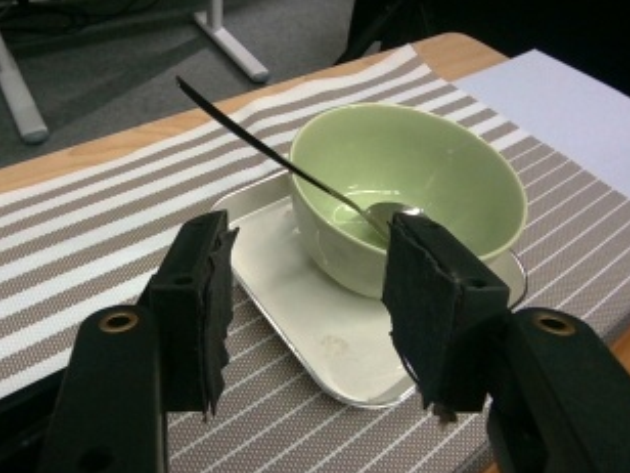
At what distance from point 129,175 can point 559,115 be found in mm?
380

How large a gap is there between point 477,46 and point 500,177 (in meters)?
0.359

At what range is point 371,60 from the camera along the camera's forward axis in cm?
46.8

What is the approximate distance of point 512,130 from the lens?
400 millimetres

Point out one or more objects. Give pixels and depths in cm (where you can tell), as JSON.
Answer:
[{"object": "spoon", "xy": [256, 140]}, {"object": "bowl", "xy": [406, 193], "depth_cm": 29.3}]

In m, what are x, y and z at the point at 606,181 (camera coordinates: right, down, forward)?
(0.228, -0.044, 0.373)

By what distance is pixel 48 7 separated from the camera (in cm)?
160.7

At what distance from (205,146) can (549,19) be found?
36.50 inches

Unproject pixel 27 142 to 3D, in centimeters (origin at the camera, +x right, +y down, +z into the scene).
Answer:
(-79.4, -26.0, 114.3)

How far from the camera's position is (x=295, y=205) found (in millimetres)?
227

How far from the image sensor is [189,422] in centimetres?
20.0

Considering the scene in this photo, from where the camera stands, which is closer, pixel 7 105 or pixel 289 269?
pixel 289 269

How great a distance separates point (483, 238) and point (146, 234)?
0.194m

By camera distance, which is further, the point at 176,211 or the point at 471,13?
the point at 471,13

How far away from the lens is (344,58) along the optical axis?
1.405 meters

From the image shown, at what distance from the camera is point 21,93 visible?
48.06 inches

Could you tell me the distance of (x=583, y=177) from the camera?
37.1 cm

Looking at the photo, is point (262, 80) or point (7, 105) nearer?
point (7, 105)
